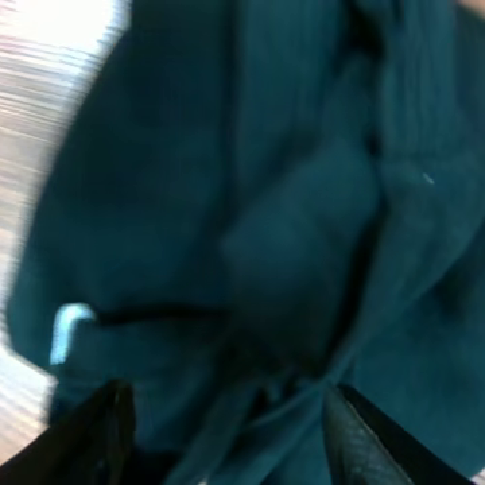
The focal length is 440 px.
**How far does the arm still need to advance before the fingertips are even with the garment near (422, 257), in centimetres? No need to be exact. Return JSON.**
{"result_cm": 5}

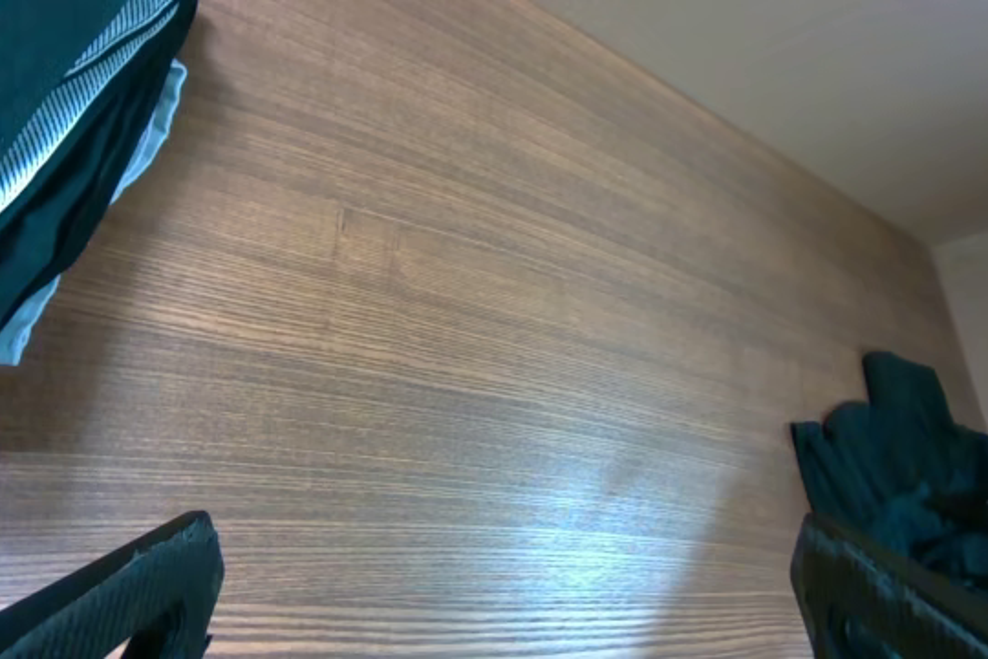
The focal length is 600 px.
**How far does the arm still need to advance before the fingertips are even with the long dark cloth garment near (44, 92), in centimetres? No need to be exact. Return JSON.**
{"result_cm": 16}

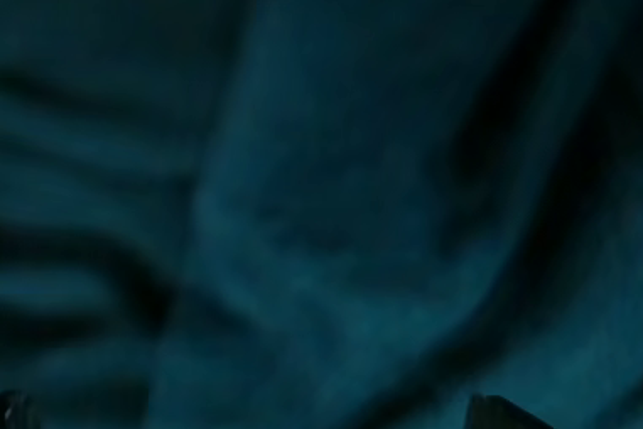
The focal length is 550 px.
**How far does the arm still need to advance before the fingertips are even with the long dark cloth garment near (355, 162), in centimetres? No need to be exact. Return JSON.**
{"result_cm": 7}

